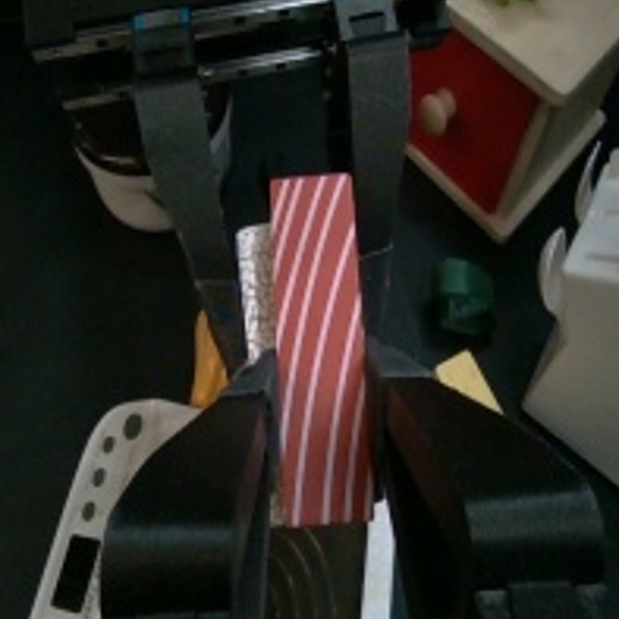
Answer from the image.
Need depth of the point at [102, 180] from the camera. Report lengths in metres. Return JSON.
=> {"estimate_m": 0.349}
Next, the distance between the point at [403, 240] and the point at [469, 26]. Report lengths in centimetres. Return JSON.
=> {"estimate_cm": 12.3}
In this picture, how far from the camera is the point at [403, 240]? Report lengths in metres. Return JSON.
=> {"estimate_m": 0.387}
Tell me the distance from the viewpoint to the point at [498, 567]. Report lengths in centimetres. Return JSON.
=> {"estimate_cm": 7.2}
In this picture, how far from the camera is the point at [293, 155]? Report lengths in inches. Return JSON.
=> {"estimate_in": 16.6}
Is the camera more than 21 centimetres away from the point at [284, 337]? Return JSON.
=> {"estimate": false}
